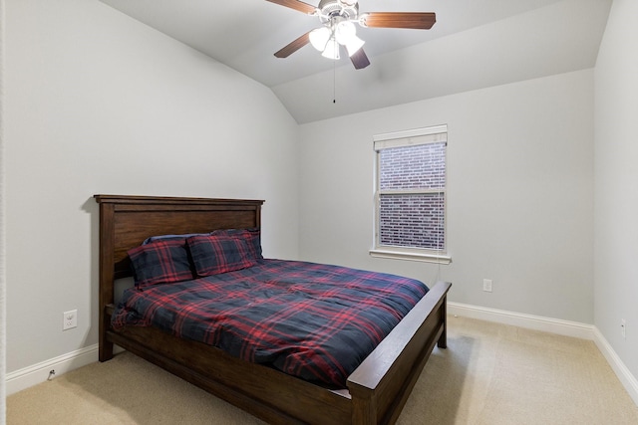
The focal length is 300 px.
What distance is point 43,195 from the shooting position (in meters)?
2.06

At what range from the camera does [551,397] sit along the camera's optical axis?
1861mm

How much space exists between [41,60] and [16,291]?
1.55 meters

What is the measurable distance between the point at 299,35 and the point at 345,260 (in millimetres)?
2667

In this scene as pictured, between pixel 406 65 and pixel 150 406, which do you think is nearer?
pixel 150 406

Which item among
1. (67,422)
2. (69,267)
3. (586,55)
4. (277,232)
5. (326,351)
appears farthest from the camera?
(277,232)

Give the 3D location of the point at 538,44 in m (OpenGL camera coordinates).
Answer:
(1.91, 1.46, -2.62)

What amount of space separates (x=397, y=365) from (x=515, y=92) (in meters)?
2.93

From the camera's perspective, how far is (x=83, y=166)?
2.26 meters

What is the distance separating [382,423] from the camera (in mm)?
1331

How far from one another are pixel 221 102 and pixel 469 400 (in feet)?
11.2

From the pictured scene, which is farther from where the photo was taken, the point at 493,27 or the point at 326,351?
the point at 493,27

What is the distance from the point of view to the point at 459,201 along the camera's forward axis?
3.28 m

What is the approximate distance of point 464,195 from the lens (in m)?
3.25

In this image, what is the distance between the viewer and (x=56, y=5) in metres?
2.11

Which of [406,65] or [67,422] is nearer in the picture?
[67,422]

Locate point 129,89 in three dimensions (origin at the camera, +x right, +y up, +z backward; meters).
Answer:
(-1.59, 1.04, -2.54)

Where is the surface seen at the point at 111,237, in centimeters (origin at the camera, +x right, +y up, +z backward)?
(-160, -19, -233)

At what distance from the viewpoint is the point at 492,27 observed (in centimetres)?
262

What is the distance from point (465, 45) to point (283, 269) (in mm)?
2698

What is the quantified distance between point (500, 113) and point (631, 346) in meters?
2.16

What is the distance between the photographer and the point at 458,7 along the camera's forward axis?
2.40 metres

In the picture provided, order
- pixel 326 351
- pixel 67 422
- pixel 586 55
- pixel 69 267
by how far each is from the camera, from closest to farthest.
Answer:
pixel 326 351, pixel 67 422, pixel 69 267, pixel 586 55
